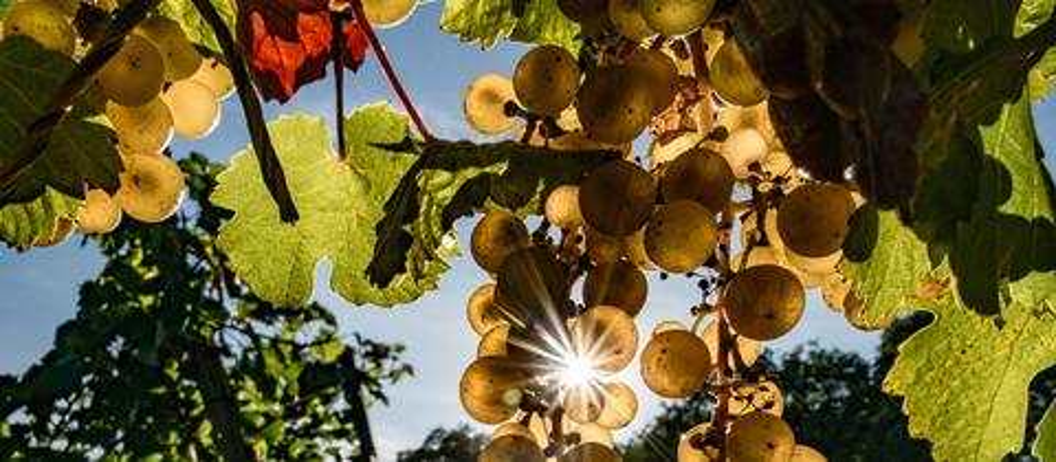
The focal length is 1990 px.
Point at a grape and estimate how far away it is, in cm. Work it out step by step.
Position in the image: (815, 218)
Opposite edges: (786, 243), (850, 194)
Span in pixels = √((850 - 786)² + (243 - 194)²) = 81 px
Actual span ≈ 1.5 cm
Distance from the camera = focal length × actual span / span in pixels = 1990 × 1.5 / 81 = 36.9 cm
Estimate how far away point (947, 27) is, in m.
0.333
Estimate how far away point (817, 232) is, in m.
0.367
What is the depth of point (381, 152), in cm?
46.8
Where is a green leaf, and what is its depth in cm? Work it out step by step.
Position in the image: (465, 194)
Opposite edges: (375, 247), (614, 152)
Span in pixels = √((614 - 375)² + (247 - 152)²) = 257 px
Actual span ≈ 5.5 cm
Distance from the camera = focal length × actual span / span in pixels = 1990 × 5.5 / 257 = 42.6 cm
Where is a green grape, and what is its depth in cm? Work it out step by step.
Position in the image: (764, 302)
Opposite edges: (727, 313), (801, 289)
Span in pixels = √((801 - 727)² + (313 - 289)²) = 78 px
Actual span ≈ 1.5 cm
Distance from the camera = focal length × actual span / span in pixels = 1990 × 1.5 / 78 = 38.3 cm
